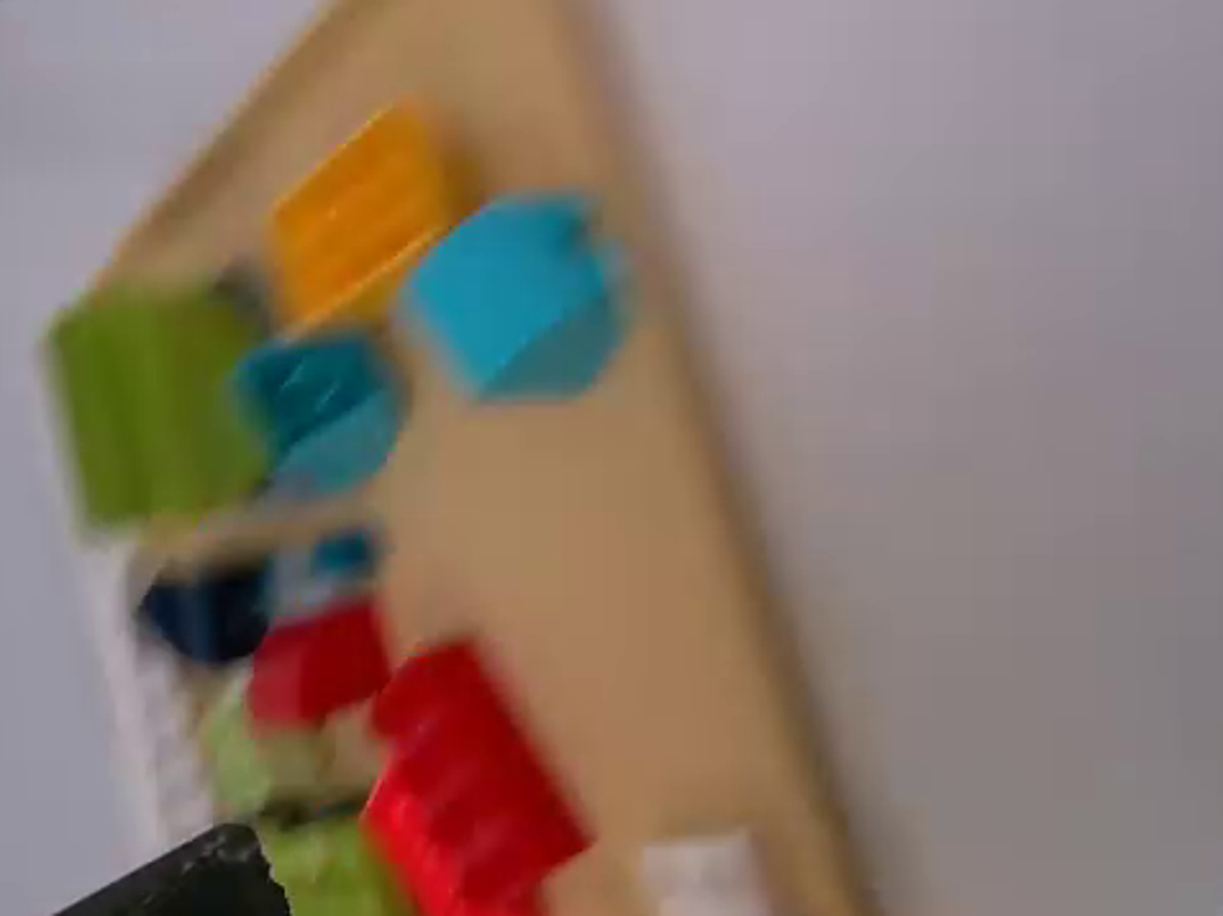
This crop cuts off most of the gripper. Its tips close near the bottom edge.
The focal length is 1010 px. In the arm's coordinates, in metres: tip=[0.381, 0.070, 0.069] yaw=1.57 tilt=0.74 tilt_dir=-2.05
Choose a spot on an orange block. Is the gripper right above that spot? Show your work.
Orange block: at (362, 211)
Going straight down, the gripper lands at: (1106, 667)
Offset right in the picture ≈ -0.159 m
Offset up in the picture ≈ 0.086 m
Picture right, in the arm's axes = (cos(yaw), sin(yaw)) = (cos(1.57), sin(1.57)) = (0.001, 1.000)
Picture up, in the arm's axes = (-sin(yaw), cos(yaw)) = (-1.000, 0.001)
Move = offset right × picture right + offset up × picture up = -0.159 × (0.001, 1.000) + 0.086 × (-1.000, 0.001) = (-0.086, -0.159) m
Goal = tip + move = (0.381, 0.070) + (-0.086, -0.159) = (0.295, -0.089) m
Distance to move = √((-0.086)² + (-0.159)²) = 0.181 m
Lined up (within 0.02 m)? 0.181 ≥ 0.02, so no
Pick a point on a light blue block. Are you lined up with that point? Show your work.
Light blue block: at (524, 298)
Going straight down, the gripper lands at: (1106, 667)
Offset right in the picture ≈ -0.106 m
Offset up in the picture ≈ 0.064 m
Picture right, in the arm's axes = (cos(yaw), sin(yaw)) = (cos(1.57), sin(1.57)) = (0.001, 1.000)
Picture up, in the arm's axes = (-sin(yaw), cos(yaw)) = (-1.000, 0.001)
Move = offset right × picture right + offset up × picture up = -0.106 × (0.001, 1.000) + 0.064 × (-1.000, 0.001) = (-0.064, -0.106) m
Goal = tip + move = (0.381, 0.070) + (-0.064, -0.106) = (0.317, -0.036) m
Distance to move = √((-0.064)² + (-0.106)²) = 0.124 m
Lined up (within 0.02 m)? 0.124 ≥ 0.02, so no
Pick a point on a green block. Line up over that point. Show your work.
Green block: at (157, 401)
Going straight down, the gripper lands at: (1106, 667)
Offset right in the picture ≈ -0.223 m
Offset up in the picture ≈ 0.043 m
Picture right, in the arm's axes = (cos(yaw), sin(yaw)) = (cos(1.57), sin(1.57)) = (0.001, 1.000)
Picture up, in the arm's axes = (-sin(yaw), cos(yaw)) = (-1.000, 0.001)
Move = offset right × picture right + offset up × picture up = -0.223 × (0.001, 1.000) + 0.043 × (-1.000, 0.001) = (-0.043, -0.223) m
Goal = tip + move = (0.381, 0.070) + (-0.043, -0.223) = (0.338, -0.153) m
Distance to move = √((-0.043)² + (-0.223)²) = 0.227 m
Already lined up (within 0.02 m)? 0.227 ≥ 0.02, so no
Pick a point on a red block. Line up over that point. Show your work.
Red block: at (473, 783)
Going straight down, the gripper lands at: (1106, 667)
Offset right in the picture ≈ -0.145 m
Offset up in the picture ≈ -0.050 m
Picture right, in the arm's axes = (cos(yaw), sin(yaw)) = (cos(1.57), sin(1.57)) = (0.001, 1.000)
Picture up, in the arm's axes = (-sin(yaw), cos(yaw)) = (-1.000, 0.001)
Move = offset right × picture right + offset up × picture up = -0.145 × (0.001, 1.000) + (-0.050) × (-1.000, 0.001) = (0.050, -0.145) m
Goal = tip + move = (0.381, 0.070) + (0.050, -0.145) = (0.431, -0.075) m
Distance to move = √(0.050² + (-0.145)²) = 0.153 m
Already lined up (within 0.02 m)? 0.153 ≥ 0.02, so no
